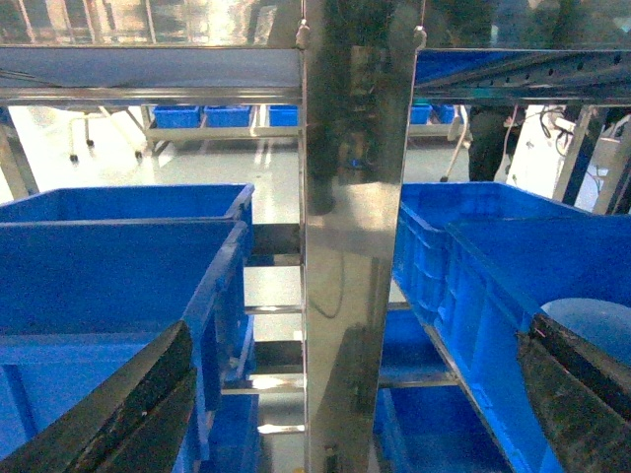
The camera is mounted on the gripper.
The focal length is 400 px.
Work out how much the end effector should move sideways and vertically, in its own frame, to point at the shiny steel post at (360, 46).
right 0.4 cm, up 6.1 cm
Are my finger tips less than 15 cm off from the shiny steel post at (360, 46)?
yep
